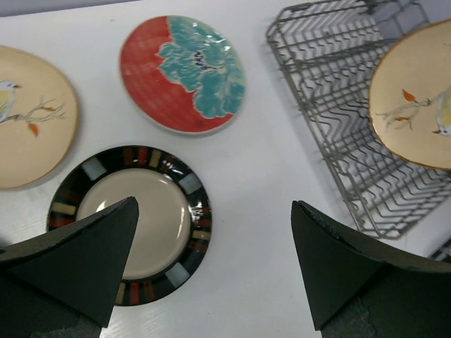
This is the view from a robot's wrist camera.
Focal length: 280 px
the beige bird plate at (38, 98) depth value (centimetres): 39.3
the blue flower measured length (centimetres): 17.7
